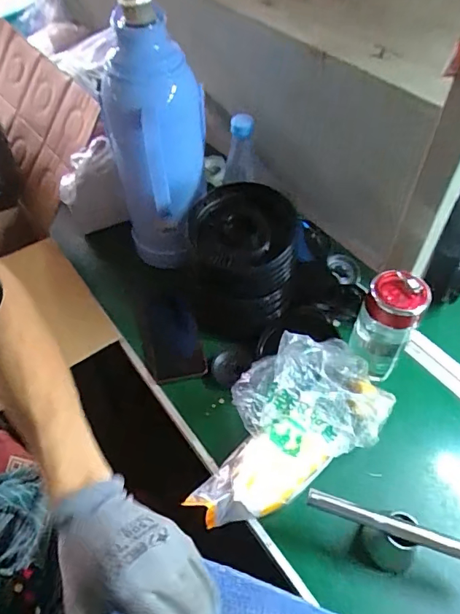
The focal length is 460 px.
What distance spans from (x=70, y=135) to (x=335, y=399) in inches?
21.99

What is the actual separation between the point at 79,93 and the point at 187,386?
1.528 feet

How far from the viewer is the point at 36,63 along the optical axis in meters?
0.749

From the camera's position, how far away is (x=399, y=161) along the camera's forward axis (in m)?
0.727

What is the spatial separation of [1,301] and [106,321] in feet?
0.985

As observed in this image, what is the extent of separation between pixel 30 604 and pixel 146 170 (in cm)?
48.6

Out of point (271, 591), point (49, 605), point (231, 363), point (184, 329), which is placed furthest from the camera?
point (184, 329)

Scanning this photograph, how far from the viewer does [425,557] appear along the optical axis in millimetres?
502

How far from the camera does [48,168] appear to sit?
0.758 meters

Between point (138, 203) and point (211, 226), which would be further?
point (138, 203)

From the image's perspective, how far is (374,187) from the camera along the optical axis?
830 mm

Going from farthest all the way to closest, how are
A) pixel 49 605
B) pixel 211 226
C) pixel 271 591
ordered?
pixel 211 226, pixel 271 591, pixel 49 605

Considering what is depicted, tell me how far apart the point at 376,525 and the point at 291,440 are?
0.123 m

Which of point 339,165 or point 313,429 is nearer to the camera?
point 313,429

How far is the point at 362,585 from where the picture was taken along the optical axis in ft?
1.648

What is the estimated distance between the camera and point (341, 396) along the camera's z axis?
53.4 centimetres

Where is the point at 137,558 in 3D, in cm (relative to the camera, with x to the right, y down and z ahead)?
(-6.6, 17.8, 32.2)

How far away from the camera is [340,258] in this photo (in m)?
0.771

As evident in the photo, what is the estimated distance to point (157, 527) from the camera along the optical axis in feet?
1.151

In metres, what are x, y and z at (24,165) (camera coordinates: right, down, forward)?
(-0.353, -0.242, 0.799)

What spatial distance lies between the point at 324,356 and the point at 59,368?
0.979 feet

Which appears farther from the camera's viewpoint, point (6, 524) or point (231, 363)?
point (231, 363)

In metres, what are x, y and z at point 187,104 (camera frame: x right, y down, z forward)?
(-0.054, -0.257, 0.595)
